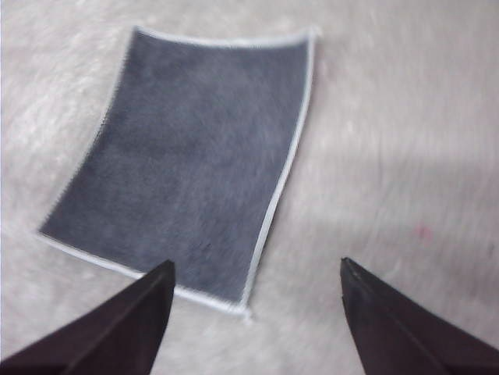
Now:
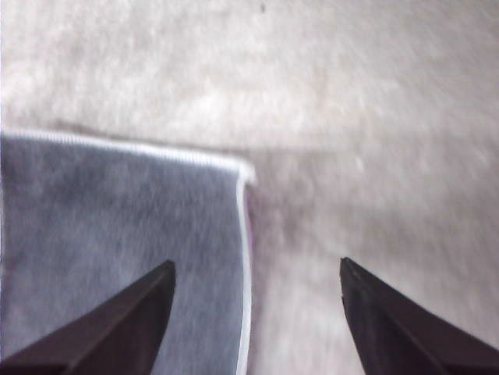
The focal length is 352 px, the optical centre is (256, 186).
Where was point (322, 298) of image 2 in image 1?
[349, 95]
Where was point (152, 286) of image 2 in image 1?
on the gripper
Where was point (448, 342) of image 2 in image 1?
on the gripper
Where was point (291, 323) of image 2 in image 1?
[330, 110]
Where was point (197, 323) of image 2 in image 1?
[268, 122]
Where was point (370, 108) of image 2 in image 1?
[380, 16]
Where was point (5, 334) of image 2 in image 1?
[97, 162]
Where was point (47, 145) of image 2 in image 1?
[166, 42]
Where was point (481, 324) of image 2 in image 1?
[430, 90]
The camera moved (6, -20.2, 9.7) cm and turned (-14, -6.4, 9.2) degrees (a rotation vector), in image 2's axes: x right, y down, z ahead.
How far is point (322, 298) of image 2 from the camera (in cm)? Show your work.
Match in image 1: (349, 95)
Lens distortion: small
Corrected for the turn = (349, 95) rotated by (14, 6.4, -9.2) degrees = (379, -30)
Disparity in y = -30 - 298 = -328 px
Pixels from centre = -30 - 186 = -216 px
Depth = (focal length × move down - pixels from centre × move ahead) / disparity = (352 × (-20.2) - (-216) × 9.7) / (-328) = (-7110.4 - (-2095.2)) / (-328) = -5015.2 / (-328) = 15.3 cm
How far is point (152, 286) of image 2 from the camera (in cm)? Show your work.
Match in image 1: it moves with the camera, so can't triangulate
Estimated depth ≈ 10.2 cm
